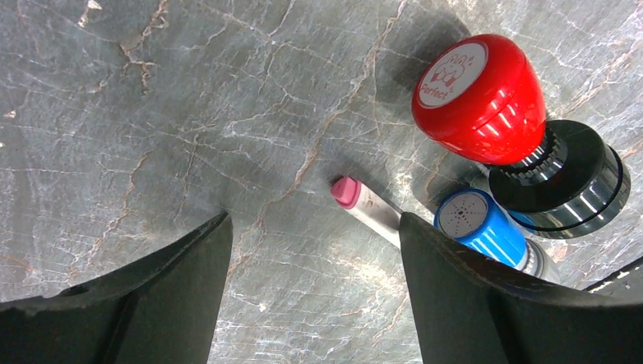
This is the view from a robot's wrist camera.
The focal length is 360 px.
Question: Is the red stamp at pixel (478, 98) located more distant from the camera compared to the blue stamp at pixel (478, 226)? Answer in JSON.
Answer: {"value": false}

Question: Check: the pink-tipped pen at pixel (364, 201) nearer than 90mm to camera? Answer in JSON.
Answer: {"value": false}

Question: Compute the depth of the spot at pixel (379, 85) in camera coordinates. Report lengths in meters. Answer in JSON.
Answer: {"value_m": 0.124}

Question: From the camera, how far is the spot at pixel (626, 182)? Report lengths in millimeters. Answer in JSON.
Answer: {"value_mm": 118}

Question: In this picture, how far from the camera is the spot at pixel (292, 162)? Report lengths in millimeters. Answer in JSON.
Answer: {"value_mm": 138}

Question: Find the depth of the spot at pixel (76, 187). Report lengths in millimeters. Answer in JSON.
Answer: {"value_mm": 131}

